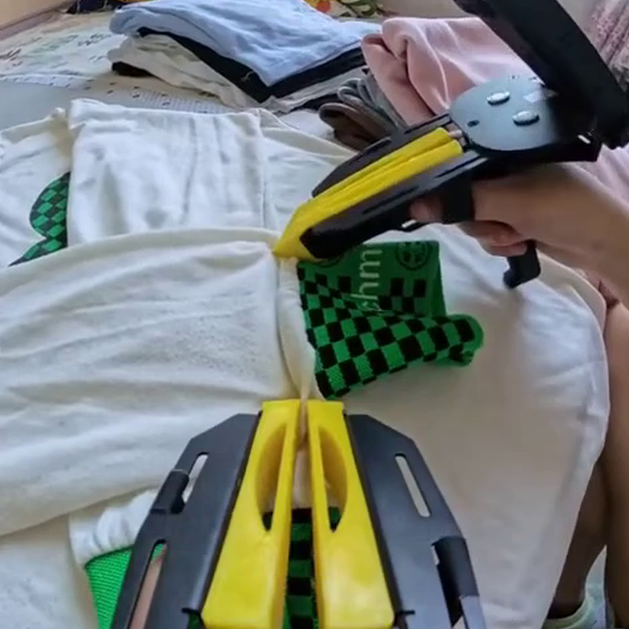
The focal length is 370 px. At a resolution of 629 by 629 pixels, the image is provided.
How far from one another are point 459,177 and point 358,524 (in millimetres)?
146

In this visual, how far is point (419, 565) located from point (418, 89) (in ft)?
1.324

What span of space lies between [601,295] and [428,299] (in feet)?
0.738

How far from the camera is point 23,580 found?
11.4 cm

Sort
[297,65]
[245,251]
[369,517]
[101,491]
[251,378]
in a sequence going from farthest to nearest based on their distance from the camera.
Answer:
[297,65] > [245,251] > [251,378] > [101,491] > [369,517]

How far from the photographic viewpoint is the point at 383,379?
0.212m

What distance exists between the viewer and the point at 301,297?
0.216 meters

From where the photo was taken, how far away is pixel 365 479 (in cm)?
8.4

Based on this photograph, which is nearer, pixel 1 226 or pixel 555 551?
pixel 555 551

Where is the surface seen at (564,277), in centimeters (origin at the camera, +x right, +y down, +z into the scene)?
(22.2, -4.3, 29.5)

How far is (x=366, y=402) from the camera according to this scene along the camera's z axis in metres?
0.202

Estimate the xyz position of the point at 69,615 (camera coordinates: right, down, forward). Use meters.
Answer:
(-0.116, 0.132, 0.110)

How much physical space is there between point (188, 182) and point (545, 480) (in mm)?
347

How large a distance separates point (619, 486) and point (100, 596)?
1.329 ft

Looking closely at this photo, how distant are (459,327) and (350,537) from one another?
0.514 feet

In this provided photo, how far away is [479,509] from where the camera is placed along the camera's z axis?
0.572ft

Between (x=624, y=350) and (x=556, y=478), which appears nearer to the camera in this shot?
(x=556, y=478)

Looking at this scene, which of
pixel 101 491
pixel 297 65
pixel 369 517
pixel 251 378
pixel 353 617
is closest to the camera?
pixel 353 617

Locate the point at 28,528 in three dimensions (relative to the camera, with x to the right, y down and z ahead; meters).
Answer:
(-0.146, 0.099, 0.131)

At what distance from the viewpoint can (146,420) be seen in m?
0.167

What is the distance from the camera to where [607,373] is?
26.2cm

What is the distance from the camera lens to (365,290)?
22.0cm

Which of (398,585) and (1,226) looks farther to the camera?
(1,226)
